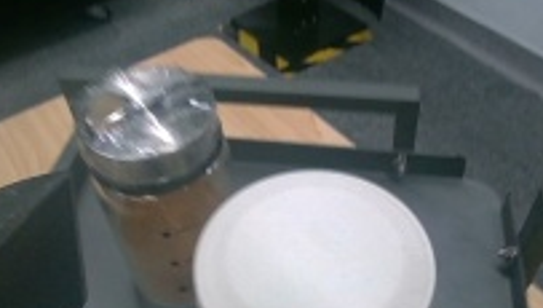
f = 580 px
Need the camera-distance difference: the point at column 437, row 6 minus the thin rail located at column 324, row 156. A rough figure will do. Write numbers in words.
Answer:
One hundred fifty-five centimetres.
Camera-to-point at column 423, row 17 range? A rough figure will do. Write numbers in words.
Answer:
Two hundred ten centimetres.
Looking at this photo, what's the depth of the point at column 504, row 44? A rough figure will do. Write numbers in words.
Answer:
One hundred ninety centimetres.
